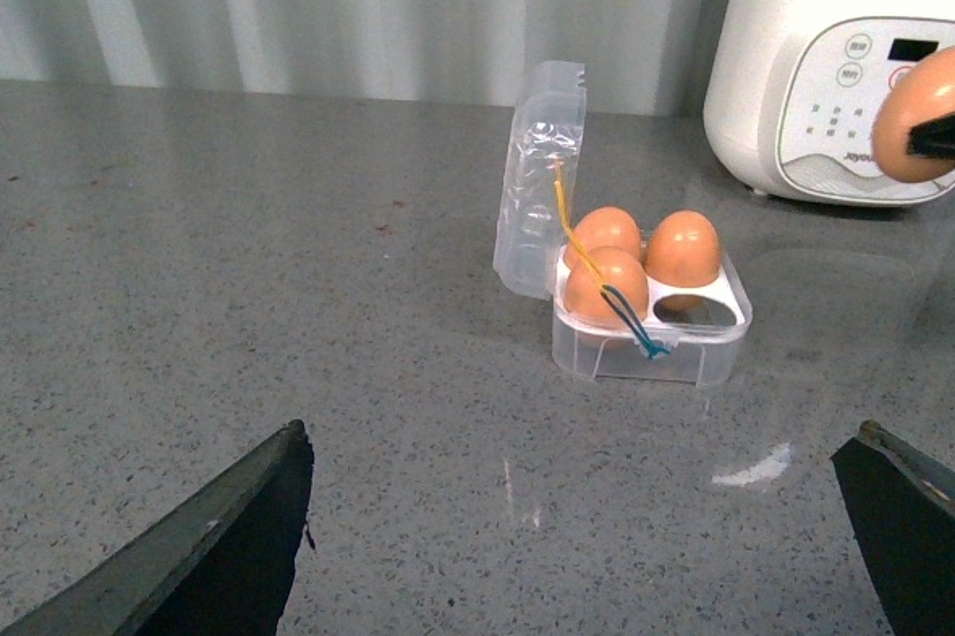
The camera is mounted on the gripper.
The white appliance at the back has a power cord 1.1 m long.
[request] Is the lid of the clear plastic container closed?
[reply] No, it's open.
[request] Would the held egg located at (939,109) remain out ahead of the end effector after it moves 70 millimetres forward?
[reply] yep
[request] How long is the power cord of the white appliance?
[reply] 1.1 m
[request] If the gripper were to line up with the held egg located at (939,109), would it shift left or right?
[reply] right
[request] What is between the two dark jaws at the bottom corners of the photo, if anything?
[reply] Those two jaws are open and are not holding anything.
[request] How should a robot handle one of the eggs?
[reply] Grip it gently and set it down slowly, because the shell can crack easily.
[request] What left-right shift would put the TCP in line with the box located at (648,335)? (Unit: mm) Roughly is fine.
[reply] right by 54
